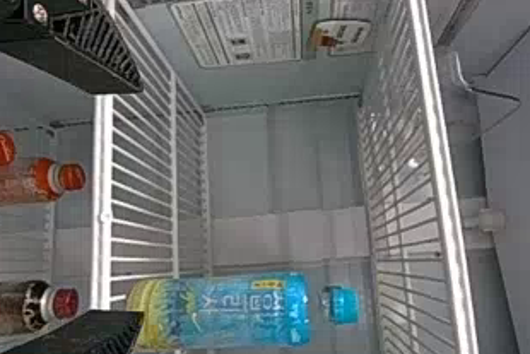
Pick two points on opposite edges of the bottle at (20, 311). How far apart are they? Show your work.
Real size ≈ 6.2 cm
Edge pixels: (19, 283), (22, 332)
Size in the image = √((22 - 19)² + (332 - 283)²) = 49 px
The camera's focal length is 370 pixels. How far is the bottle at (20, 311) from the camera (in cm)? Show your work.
Depth = focal length · real size / size in the image = 370 · 6.2 / 49 = 46.8 cm
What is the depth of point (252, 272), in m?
0.63
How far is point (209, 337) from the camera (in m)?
0.32
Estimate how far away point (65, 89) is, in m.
0.55
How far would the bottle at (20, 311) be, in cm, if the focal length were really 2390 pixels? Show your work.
Depth = focal length · real size / size in the image = 2390 · 6.2 / 49 = 302.4 cm
